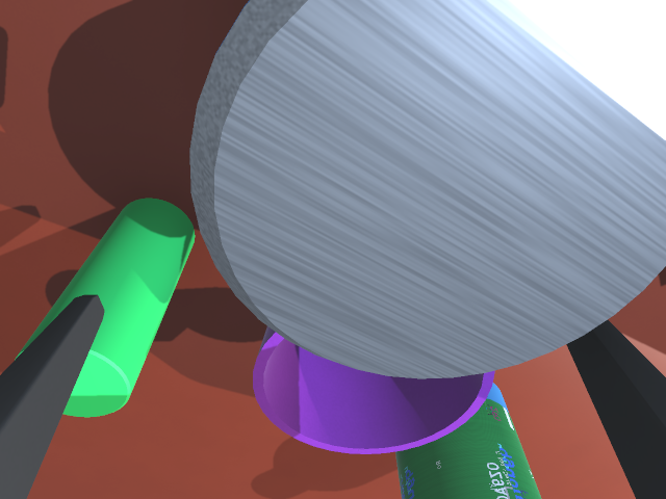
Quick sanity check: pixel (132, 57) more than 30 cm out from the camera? No
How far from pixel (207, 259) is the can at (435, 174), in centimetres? My estimate is 15.9 cm.
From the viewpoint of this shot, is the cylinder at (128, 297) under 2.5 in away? No
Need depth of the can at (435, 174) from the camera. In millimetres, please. 59 mm or so.
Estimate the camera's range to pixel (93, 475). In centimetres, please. 29.9 cm, roughly.
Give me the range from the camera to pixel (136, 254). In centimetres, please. Roughly 15.5 cm.
